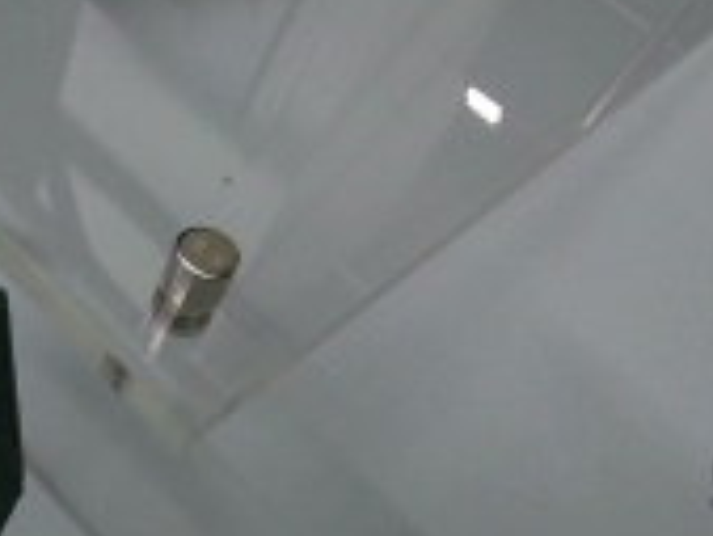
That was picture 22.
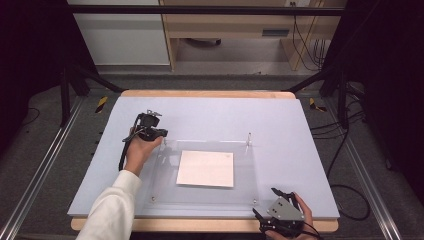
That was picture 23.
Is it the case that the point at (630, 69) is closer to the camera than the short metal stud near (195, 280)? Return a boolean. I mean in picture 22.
false
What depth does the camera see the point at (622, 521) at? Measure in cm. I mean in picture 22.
14.7 centimeters
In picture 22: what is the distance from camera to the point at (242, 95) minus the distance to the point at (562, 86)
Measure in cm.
-3.6 centimeters
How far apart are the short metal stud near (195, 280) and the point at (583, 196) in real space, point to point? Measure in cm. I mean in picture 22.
8.9 centimeters
